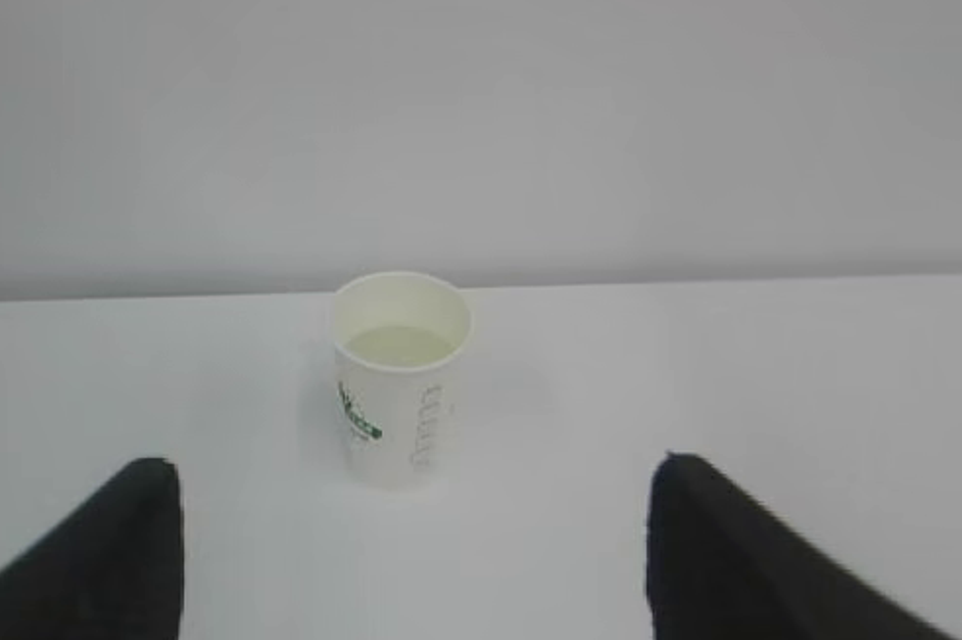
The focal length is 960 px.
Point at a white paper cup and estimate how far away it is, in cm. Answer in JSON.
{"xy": [412, 318], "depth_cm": 58.2}
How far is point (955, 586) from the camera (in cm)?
53.1
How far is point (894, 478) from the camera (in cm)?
59.5
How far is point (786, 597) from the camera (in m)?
0.086
